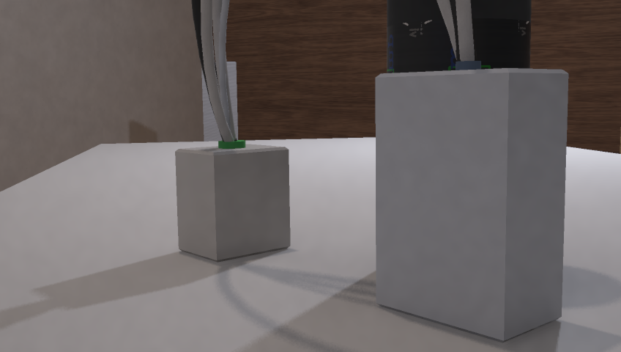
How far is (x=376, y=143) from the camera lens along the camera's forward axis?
364 millimetres

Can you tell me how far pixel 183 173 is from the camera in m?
0.500

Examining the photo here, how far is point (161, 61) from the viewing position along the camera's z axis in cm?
358.8

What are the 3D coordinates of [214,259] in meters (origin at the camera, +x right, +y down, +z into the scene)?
(-0.066, 0.058, 0.480)

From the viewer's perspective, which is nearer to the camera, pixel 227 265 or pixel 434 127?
pixel 434 127

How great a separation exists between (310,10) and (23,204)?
3.131m

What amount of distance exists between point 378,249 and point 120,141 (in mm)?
3071

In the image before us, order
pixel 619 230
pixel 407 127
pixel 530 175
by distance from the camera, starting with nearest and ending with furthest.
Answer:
pixel 530 175 → pixel 407 127 → pixel 619 230

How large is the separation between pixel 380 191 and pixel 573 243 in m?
0.231

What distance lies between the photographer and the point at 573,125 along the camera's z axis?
3.317m

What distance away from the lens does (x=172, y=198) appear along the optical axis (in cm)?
78.4

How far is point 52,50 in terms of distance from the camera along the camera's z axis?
2851 millimetres

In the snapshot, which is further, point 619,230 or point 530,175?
point 619,230

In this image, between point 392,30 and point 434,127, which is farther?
point 392,30

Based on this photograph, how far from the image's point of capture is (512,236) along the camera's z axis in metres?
0.313

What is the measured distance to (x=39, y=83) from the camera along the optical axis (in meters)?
2.787

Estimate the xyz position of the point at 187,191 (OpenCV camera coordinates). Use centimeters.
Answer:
(-8.8, 1.1, 49.9)

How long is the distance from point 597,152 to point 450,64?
991mm

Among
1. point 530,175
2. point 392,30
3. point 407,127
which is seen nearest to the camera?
point 530,175

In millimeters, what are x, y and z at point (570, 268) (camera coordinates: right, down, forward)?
(168, 59, 451)

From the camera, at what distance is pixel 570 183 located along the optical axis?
86.1cm

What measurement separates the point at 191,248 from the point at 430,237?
216mm

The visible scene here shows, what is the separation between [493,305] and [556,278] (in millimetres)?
45
